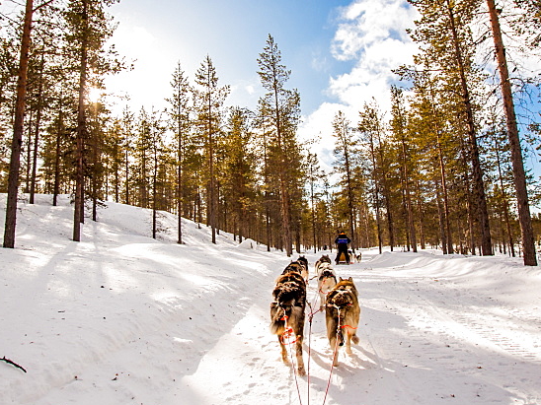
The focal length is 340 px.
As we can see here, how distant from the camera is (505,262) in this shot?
446 inches

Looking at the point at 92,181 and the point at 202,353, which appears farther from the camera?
the point at 92,181

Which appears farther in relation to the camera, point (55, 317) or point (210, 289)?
point (210, 289)

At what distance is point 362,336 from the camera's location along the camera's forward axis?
6559mm

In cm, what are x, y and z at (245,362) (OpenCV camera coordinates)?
(-37, 243, 546)

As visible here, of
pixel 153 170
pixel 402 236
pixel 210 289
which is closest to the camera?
pixel 210 289

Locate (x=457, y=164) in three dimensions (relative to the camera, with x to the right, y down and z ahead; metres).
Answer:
(12.23, -2.63, 21.77)

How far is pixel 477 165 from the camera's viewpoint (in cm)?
1725

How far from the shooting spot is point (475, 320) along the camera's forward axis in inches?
284

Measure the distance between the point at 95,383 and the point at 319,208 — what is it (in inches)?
1936

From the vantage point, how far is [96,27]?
1626cm

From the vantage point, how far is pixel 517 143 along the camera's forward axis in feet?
34.0

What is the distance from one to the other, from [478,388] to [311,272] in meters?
15.4

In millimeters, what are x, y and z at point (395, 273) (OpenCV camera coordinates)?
(5652, 3094, 15452)

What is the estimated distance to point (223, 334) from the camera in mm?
6887

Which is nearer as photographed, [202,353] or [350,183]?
[202,353]

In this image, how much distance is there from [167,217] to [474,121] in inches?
1146

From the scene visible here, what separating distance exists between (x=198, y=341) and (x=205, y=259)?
908cm

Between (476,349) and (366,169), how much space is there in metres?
28.7

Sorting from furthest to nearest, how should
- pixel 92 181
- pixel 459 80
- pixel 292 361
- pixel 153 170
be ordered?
pixel 153 170, pixel 92 181, pixel 459 80, pixel 292 361

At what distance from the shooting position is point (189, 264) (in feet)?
42.6

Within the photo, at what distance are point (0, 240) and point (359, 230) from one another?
5896cm

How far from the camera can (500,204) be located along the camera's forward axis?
31.8 m
